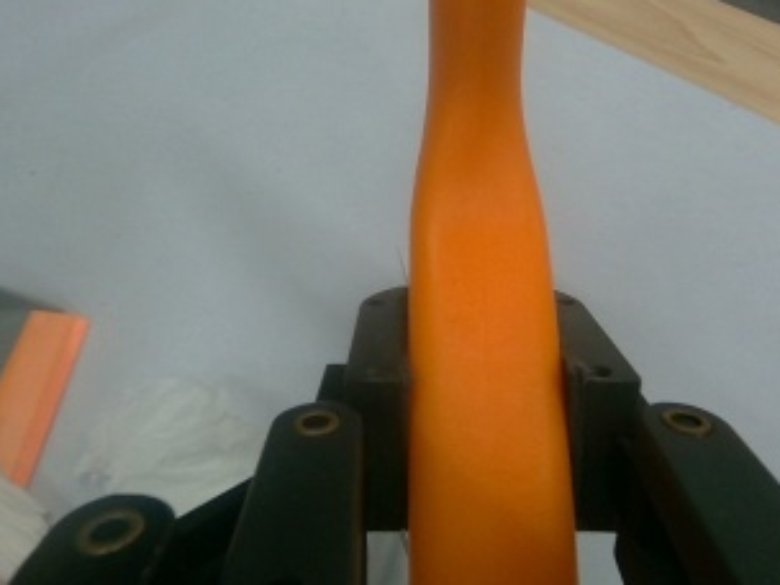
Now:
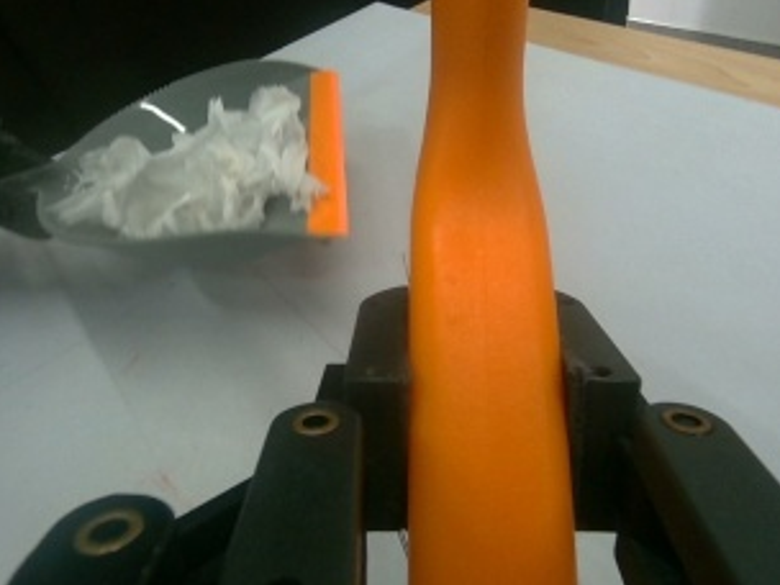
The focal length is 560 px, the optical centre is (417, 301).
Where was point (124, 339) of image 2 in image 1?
out of view
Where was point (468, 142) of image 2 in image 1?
moved
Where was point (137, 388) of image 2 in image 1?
out of view
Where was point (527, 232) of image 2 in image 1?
moved
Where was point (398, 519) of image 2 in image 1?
on the gripper
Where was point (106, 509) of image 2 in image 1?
on the gripper
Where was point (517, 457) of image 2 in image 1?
moved
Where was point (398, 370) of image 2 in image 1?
on the gripper
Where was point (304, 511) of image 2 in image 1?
on the gripper
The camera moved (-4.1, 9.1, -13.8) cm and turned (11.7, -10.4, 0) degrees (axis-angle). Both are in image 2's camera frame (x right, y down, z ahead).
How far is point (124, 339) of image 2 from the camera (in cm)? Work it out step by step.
In image 1: out of view, so can't triangulate
Depth ≈ 29.8 cm
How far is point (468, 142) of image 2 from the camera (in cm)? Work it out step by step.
In image 1: it moved, so can't triangulate
Depth ≈ 9.3 cm
